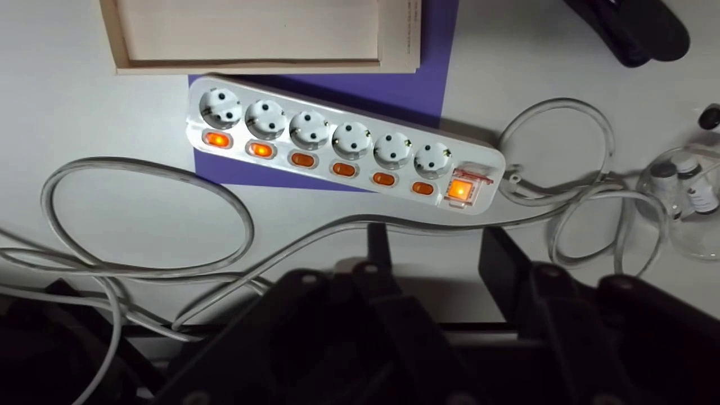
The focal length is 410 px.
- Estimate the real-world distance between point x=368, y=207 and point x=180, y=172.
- roughly 20.8 cm
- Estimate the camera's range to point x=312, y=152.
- roughly 40.5 cm
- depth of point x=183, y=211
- roughly 46.3 cm
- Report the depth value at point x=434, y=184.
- roughly 42.4 cm
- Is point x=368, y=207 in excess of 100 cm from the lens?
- no
